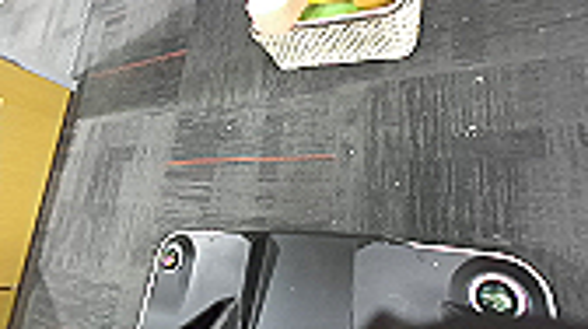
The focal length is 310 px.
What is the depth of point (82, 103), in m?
1.460
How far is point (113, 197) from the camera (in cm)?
117.5
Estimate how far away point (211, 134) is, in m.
1.026
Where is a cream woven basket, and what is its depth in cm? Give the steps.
Location: (372, 36)
Edge pixels: (261, 43), (418, 28)
Apparent size = √((418 - 261)² + (43 - 28)²) = 158 px
True size ≈ 39.5 cm
Distance from the camera = focal length · true size / apparent size = 310 · 39.5 / 158 = 77.5 cm
